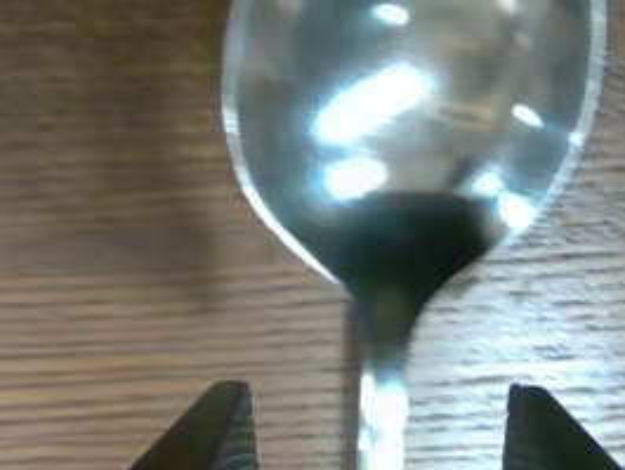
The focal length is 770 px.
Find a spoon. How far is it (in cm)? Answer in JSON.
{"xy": [420, 20], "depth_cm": 8.8}
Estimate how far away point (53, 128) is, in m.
0.10
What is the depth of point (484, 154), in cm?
9.6
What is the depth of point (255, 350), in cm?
11.1
